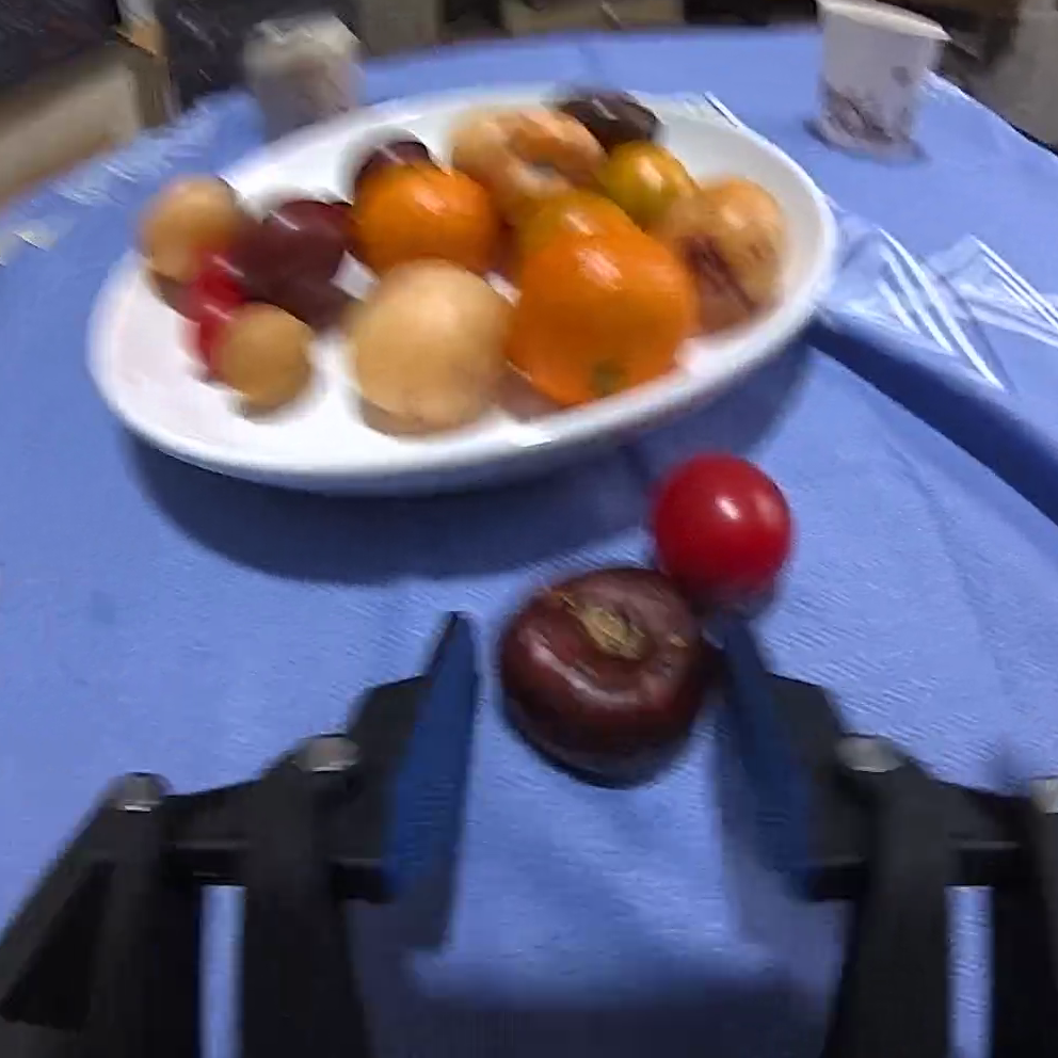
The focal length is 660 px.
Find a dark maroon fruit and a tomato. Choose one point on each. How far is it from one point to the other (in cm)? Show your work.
Dark maroon fruit: pixel (599, 659), depth ≈ 11.1 cm
Tomato: pixel (718, 519), depth ≈ 12.6 cm
Difference across the image ≈ 3.3 cm
Depth difference = 12.6 - 11.1 = 1.5 cm
Total distance = √(difference across the image² + depth difference²) = √(3.3² + 1.5²) = 3.6 cm
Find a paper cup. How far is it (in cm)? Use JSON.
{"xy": [878, 52], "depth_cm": 26.1}
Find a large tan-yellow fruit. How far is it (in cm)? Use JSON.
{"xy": [428, 336], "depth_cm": 15.1}
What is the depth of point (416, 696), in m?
0.091
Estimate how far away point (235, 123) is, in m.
0.375
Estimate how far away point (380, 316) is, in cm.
15.5
